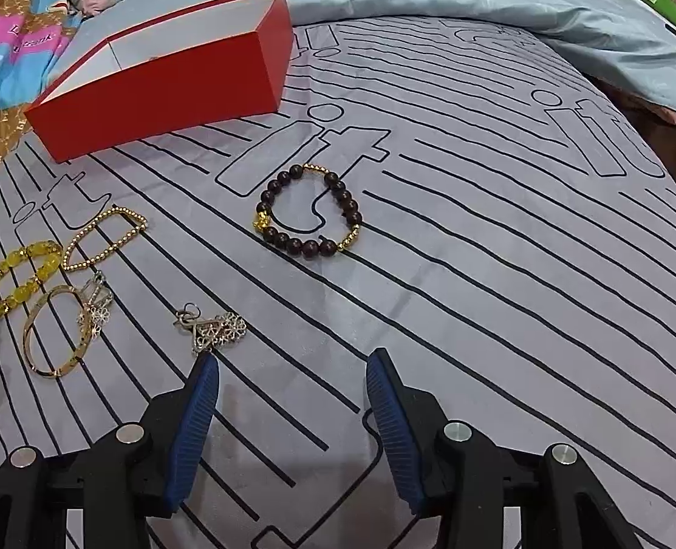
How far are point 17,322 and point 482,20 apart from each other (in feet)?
1.792

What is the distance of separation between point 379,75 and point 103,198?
0.233m

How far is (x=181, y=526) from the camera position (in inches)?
4.34

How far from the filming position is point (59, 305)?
0.582 feet

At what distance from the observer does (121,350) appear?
0.519ft

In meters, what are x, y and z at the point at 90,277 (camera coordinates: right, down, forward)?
(-0.144, 0.002, 0.187)

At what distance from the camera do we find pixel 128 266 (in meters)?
0.188

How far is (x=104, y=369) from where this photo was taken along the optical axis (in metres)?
0.153

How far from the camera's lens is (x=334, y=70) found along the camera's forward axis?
288 mm

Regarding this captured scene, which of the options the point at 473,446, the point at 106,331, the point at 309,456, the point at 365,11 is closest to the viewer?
the point at 473,446

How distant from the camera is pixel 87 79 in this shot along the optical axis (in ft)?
1.000

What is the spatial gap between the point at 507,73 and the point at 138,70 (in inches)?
11.56

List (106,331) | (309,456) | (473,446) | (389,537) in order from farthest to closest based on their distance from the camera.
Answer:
(106,331), (309,456), (389,537), (473,446)

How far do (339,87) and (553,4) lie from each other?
0.361 meters

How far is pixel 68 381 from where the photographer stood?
5.87 inches

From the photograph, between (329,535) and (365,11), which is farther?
(365,11)

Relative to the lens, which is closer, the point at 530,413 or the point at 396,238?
the point at 530,413

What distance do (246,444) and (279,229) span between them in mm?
107

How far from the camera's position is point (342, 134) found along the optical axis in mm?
230

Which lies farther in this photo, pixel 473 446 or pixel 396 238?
pixel 396 238

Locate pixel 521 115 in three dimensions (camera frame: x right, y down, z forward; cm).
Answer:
(13.3, -11.0, 22.8)

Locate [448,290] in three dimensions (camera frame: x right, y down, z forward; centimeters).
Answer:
(4.8, 0.7, 16.0)

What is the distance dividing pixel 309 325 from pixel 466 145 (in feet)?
0.479
